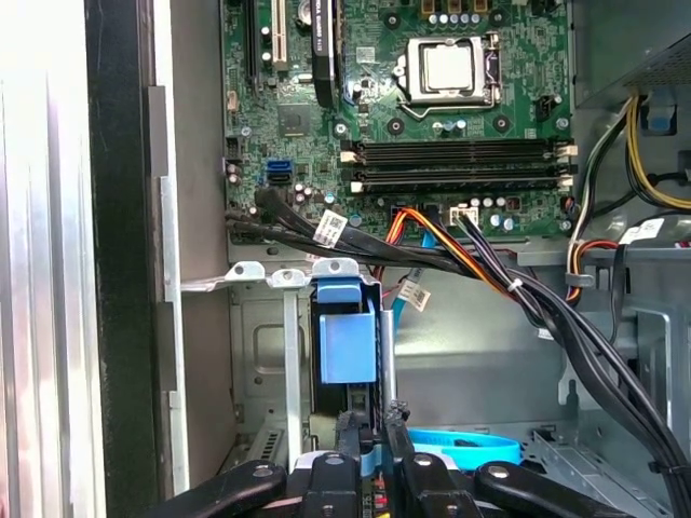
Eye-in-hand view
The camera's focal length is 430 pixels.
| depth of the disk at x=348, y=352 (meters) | 0.16 |
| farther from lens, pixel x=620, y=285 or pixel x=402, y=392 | pixel x=402, y=392 |
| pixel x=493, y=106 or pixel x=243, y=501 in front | pixel x=243, y=501 |
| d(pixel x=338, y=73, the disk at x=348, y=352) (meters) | 0.17 |
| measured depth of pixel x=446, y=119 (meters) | 0.30 |
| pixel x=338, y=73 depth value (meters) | 0.25 |
